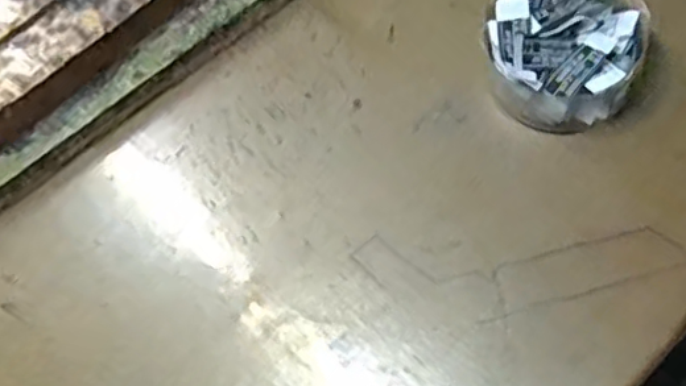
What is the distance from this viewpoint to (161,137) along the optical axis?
49.2 centimetres

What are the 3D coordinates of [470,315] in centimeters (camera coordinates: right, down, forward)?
(7.1, 6.8, 39.8)

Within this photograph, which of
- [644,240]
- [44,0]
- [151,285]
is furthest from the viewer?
[44,0]

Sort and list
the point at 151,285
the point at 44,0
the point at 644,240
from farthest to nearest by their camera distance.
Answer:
the point at 44,0 > the point at 151,285 > the point at 644,240

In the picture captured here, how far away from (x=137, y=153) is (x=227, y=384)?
6.26 inches

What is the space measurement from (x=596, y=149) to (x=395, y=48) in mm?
149

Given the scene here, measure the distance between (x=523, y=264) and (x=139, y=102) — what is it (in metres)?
0.257

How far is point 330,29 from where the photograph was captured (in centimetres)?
50.1

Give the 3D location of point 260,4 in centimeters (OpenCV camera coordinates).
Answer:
(-4.8, -12.1, 51.0)

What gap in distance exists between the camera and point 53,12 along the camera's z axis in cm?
49.6

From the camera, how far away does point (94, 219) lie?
0.479 metres

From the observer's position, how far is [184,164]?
0.482 metres

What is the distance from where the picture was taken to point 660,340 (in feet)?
1.218

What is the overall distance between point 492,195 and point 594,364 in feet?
0.383

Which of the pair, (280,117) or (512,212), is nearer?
(512,212)

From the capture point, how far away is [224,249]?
452 mm

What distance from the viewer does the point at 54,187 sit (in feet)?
1.615

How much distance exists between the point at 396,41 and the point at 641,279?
22.2cm

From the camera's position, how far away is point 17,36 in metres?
0.492

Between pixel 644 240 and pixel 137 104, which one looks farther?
pixel 137 104

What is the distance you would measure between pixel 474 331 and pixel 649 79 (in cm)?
19.3

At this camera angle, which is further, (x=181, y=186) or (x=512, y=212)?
(x=181, y=186)

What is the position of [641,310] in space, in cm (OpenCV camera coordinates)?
(16.5, 6.5, 37.9)
